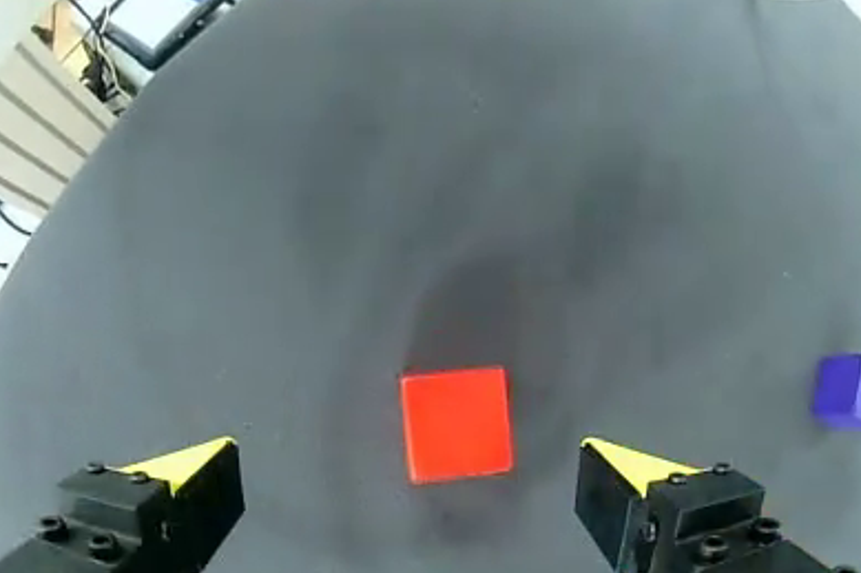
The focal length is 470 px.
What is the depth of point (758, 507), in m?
0.061
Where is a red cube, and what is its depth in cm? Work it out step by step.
Position in the image: (457, 423)
Endpoints: (404, 429), (510, 421)
Size in pixels = √((510 − 404)² + (429 − 421)²) = 106 px
Real size ≈ 3.0 cm
Depth = focal length × real size ÷ size in pixels = 470 × 3.0 ÷ 106 = 13.3 cm
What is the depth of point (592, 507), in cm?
9.5
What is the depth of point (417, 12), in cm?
18.5
